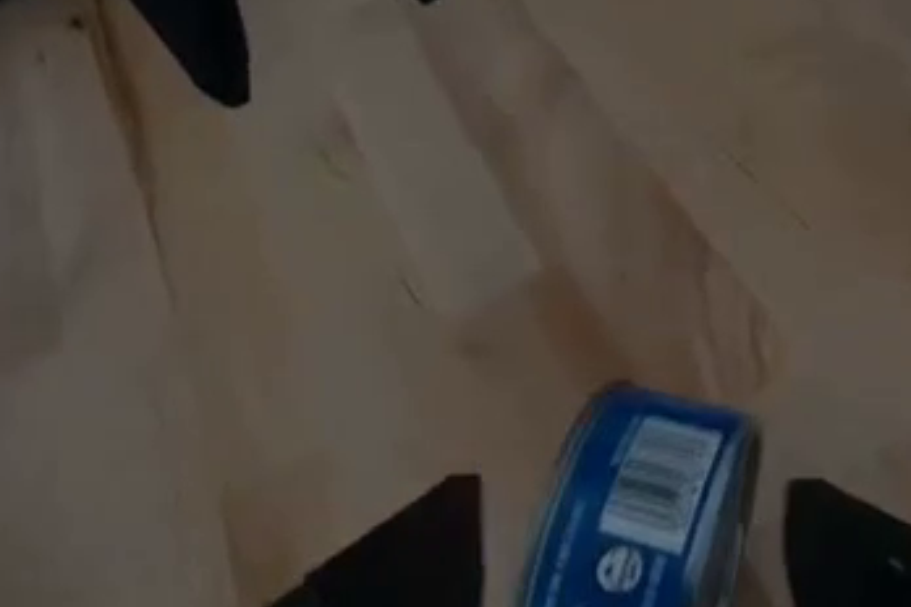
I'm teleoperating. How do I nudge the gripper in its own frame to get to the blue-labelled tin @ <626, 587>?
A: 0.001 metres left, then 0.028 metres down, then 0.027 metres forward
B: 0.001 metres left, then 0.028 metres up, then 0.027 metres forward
A
